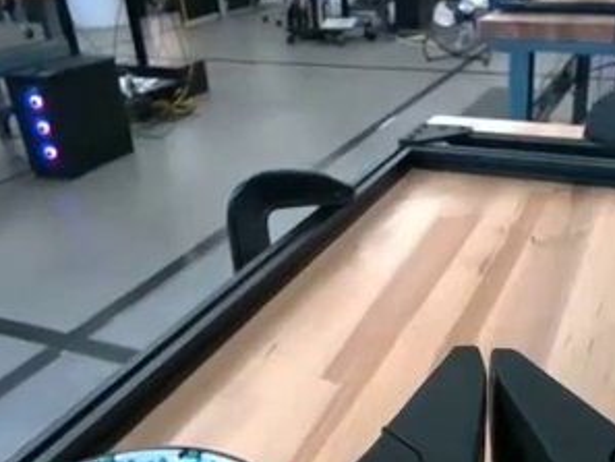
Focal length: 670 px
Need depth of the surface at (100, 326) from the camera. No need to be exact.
approx. 219 cm
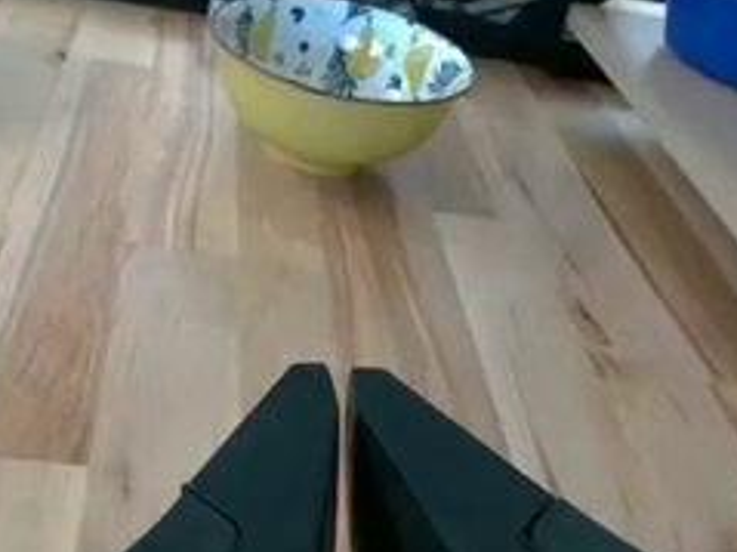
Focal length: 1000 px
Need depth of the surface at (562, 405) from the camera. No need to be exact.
approx. 36 cm
